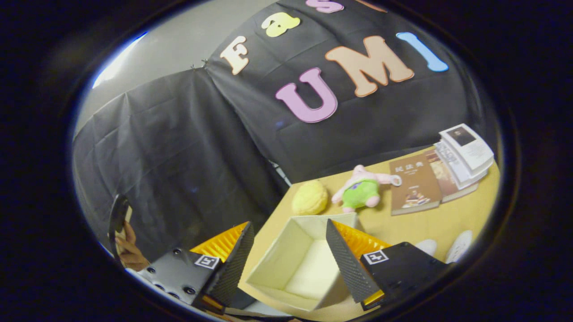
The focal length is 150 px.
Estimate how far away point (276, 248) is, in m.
0.313
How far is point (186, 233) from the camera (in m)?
0.543
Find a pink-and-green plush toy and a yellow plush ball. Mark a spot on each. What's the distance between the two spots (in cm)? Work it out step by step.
Pink-and-green plush toy: pixel (361, 191), depth ~ 42.3 cm
Yellow plush ball: pixel (309, 197), depth ~ 56.2 cm
Difference across the image ~ 15.8 cm
Depth difference = 56.2 - 42.3 = 13.9 cm
Total distance = sqrt(difference across the image**2 + depth difference**2) = sqrt(15.8**2 + 13.9**2) = 21.0 cm
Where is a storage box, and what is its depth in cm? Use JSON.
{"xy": [304, 264], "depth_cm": 35.3}
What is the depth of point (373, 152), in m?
0.741
